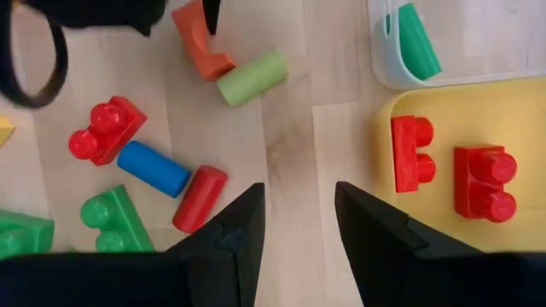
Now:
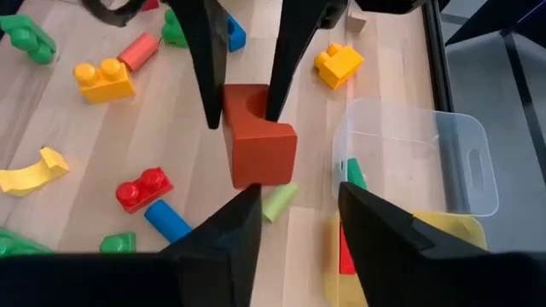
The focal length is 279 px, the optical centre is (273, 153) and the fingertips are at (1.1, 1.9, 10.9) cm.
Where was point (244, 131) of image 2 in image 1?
out of view
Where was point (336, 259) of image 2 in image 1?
[389, 176]
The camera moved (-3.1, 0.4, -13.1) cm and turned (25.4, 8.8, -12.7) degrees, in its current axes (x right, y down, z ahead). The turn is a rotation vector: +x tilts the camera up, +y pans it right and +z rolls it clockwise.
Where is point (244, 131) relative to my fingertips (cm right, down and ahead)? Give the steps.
Same point in image 1: out of view, so can't triangulate
Depth by eye ≈ 12.5 cm
Right of the camera = (x - centre x) * depth / focal length = (244 - 273) * 12.5 / 279 = -1.3 cm
Down from the camera = (y - centre y) * depth / focal length = (131 - 153) * 12.5 / 279 = -1.0 cm
From the fingertips = (right, down, depth) - fingertips = (-1.3, -1.0, 12.5) - (1.1, 1.9, 10.9) = (-2.4, -2.9, 1.6) cm
Would closing now pinch that exact spot? no
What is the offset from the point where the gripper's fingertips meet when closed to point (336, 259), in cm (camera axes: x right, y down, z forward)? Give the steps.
Same point in image 1: (389, 176)
Lens distortion: small
Without the rotation = (389, 176) rotated by (-25.4, -8.8, 12.7) degrees = (333, 334)
Shift in y = 334 - 259 = 75 px
Pixels from centre = 334 - 153 = 181 px
Depth = (focal length * move down - pixels from centre * move ahead) / shift = (279 * 0.4 - 181 * (-13.1)) / 75 = (111.6 - (-2371.1)) / 75 = 2482.7 / 75 = 33.1 cm
Right of the camera ≈ 7.6 cm
Down from the camera ≈ 12.7 cm
From the fingertips = (right, down, depth) - fingertips = (7.6, 12.7, 33.1) - (1.1, 1.9, 10.9) = (6.5, 10.8, 22.2) cm
Would closing now pinch that exact spot? no
